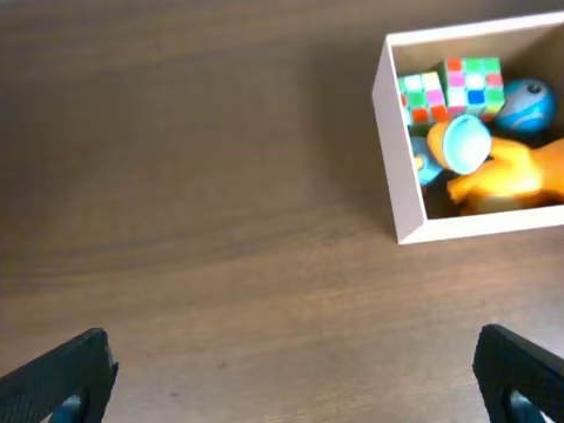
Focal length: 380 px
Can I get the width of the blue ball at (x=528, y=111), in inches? around 2.0 in
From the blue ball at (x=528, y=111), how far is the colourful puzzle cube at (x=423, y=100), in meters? around 0.105 m
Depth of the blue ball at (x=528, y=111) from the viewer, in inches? around 15.0 in
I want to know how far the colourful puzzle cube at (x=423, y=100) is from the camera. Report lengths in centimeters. around 38.9 cm
